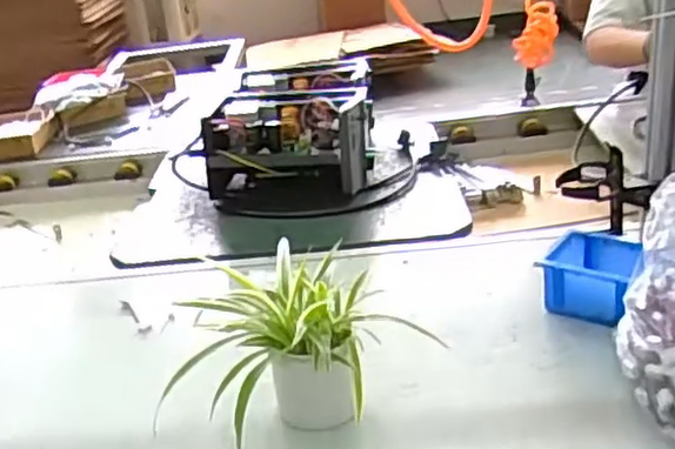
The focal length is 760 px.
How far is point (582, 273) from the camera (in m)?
0.916
